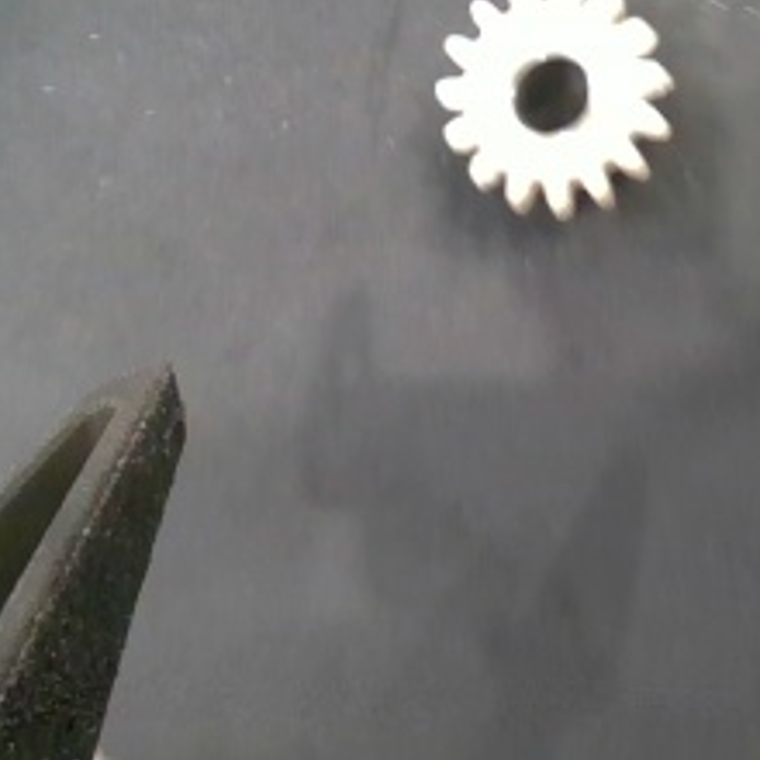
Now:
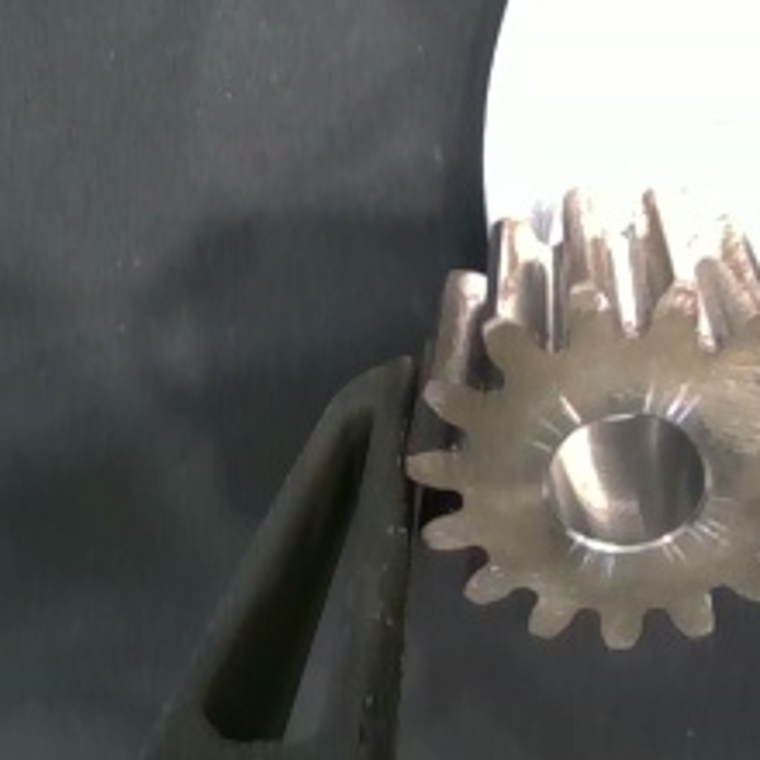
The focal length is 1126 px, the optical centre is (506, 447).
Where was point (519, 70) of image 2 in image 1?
out of view
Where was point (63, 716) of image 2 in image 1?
out of view
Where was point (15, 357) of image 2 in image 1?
out of view
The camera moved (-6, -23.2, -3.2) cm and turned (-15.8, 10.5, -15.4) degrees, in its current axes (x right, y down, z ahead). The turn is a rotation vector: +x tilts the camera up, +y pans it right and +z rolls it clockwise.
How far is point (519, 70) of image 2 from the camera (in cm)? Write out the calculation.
Same point in image 1: out of view, so can't triangulate
Estimated depth ≈ 14.7 cm
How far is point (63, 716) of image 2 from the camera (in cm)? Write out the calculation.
Same point in image 1: out of view, so can't triangulate
Estimated depth ≈ 21.5 cm
